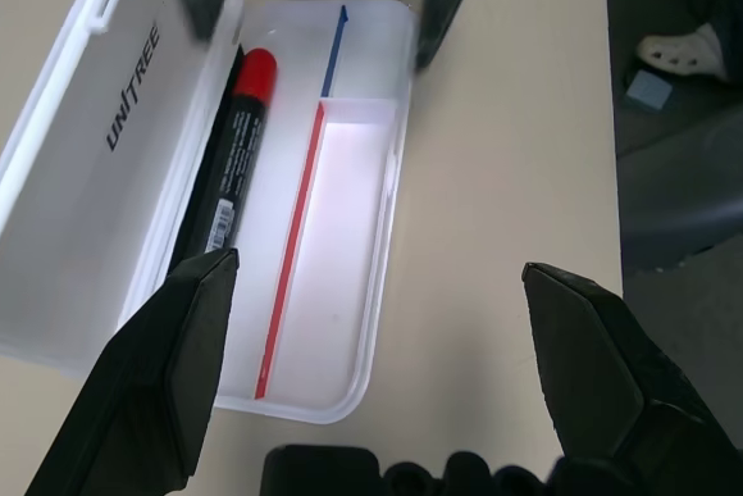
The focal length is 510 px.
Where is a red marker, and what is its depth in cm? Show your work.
Pixel: (236, 137)
Edge pixels: (219, 145), (255, 155)
Apparent size = √((255 - 219)² + (155 - 145)²) = 37 px
Real size ≈ 1.6 cm
Distance from the camera = focal length × real size / apparent size = 510 × 1.6 / 37 = 22.1 cm
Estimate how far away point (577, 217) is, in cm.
20.0
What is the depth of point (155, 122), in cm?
19.5
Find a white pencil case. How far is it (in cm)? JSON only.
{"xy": [360, 367], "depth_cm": 18.7}
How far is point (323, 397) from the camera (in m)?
0.185
